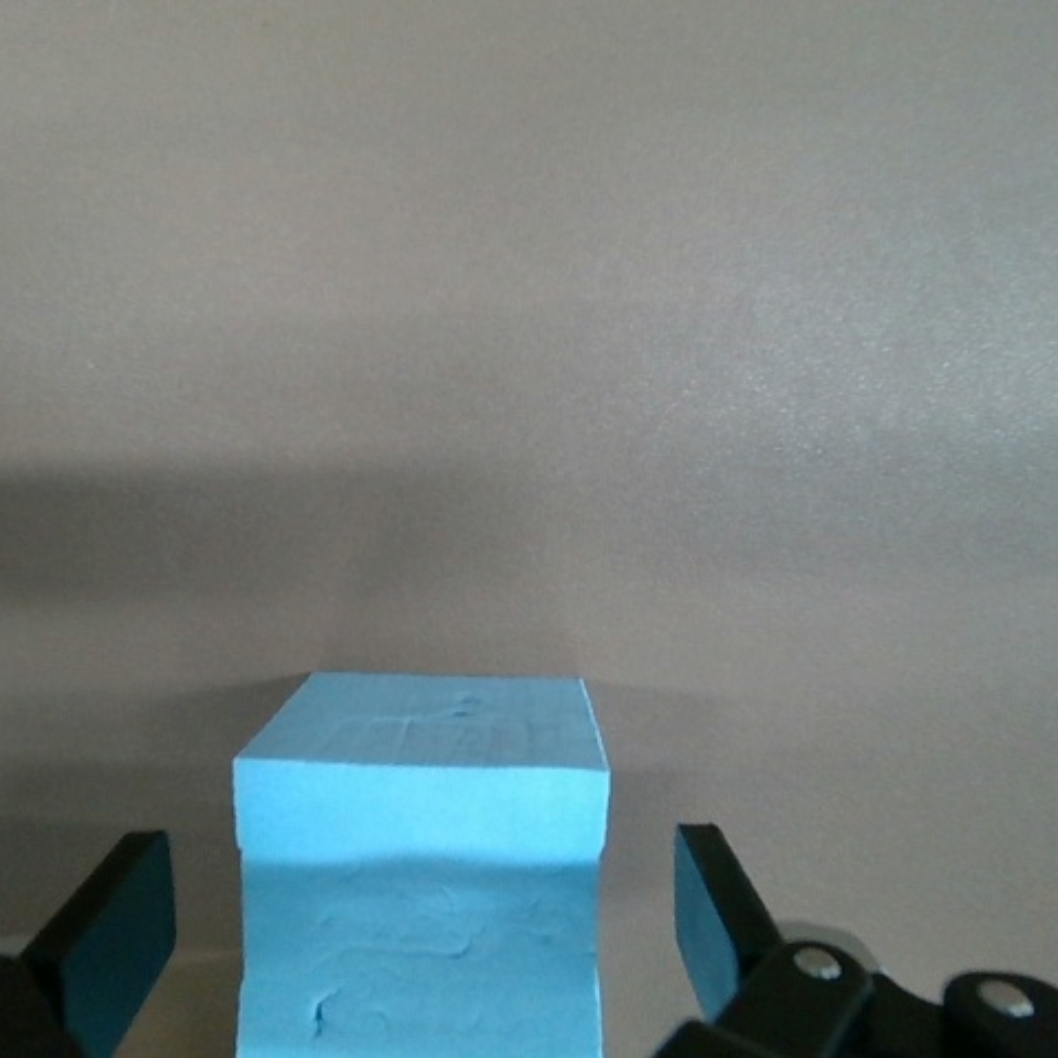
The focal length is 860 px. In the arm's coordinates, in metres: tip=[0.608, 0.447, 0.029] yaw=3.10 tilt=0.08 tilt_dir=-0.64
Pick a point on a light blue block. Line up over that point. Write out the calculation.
Light blue block: pixel (424, 814)
Where the gripper would land: (424, 842)
Error right in the picture ≈ 0.003 m
Error up in the picture ≈ 0.016 m
Picture right, in the arm's axes = (cos(yaw), sin(yaw)) = (cos(3.10), sin(3.10)) = (-0.999, 0.042)
Picture up, in the arm's axes = (-sin(yaw), cos(yaw)) = (-0.042, -0.999)
Move = error right * picture right + error up * picture up = 0.003 * (-0.999, 0.042) + 0.016 * (-0.042, -0.999) = (-0.004, -0.016) m
Target = tip + move = (0.608, 0.447) + (-0.004, -0.016) = (0.604, 0.431) m
Length of the move = sqrt((-0.004)^2 + (-0.016)^2) = 0.016 m
Lined up before the move (within 0.02 m)? 0.016 < 0.02, so yes
